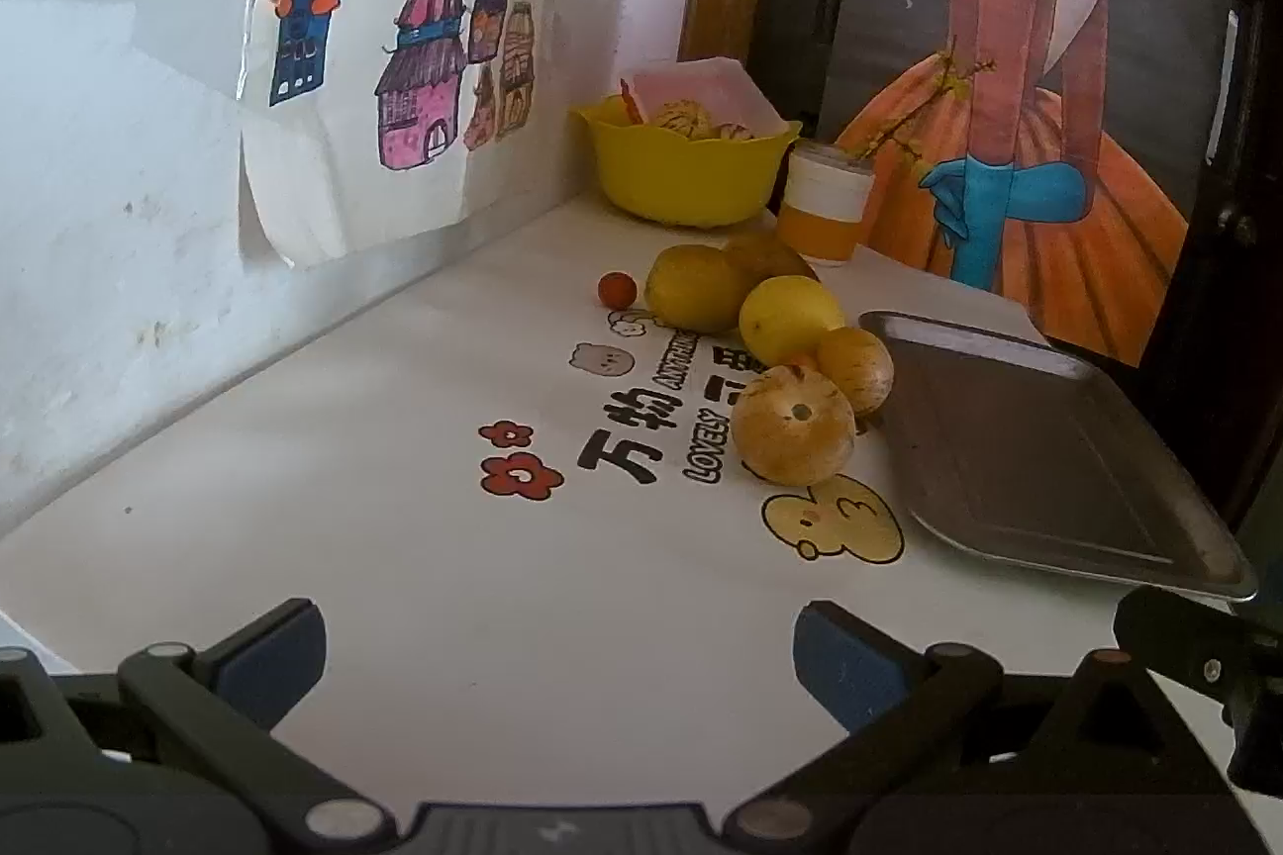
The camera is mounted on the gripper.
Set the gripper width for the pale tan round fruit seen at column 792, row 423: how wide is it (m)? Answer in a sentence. The pale tan round fruit seen at column 792, row 423 measures 0.050 m across.
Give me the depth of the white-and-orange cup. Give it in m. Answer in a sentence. Relative to the camera, the white-and-orange cup sits at a depth of 0.604 m.
